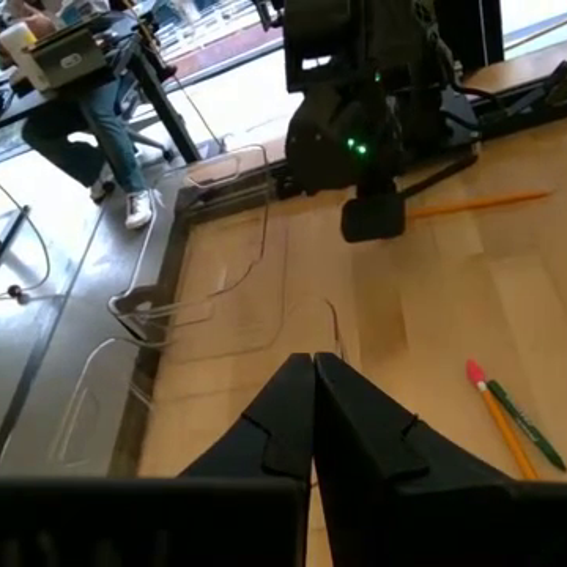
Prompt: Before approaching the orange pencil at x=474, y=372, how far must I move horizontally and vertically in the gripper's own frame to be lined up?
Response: Move 170 millimetres to the right and 165 millimetres down.

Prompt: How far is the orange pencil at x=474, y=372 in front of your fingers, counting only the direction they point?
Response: Close to 298 millimetres.

